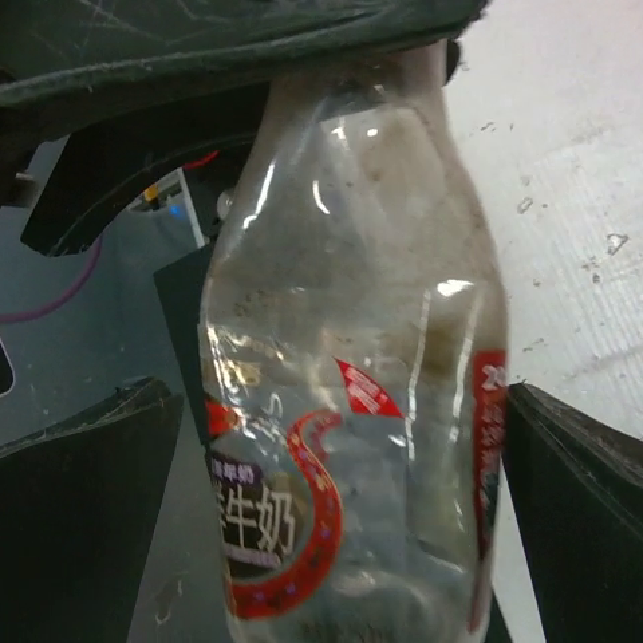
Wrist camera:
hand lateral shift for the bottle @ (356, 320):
Right: 0.2 inches.
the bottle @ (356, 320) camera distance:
4.1 inches.
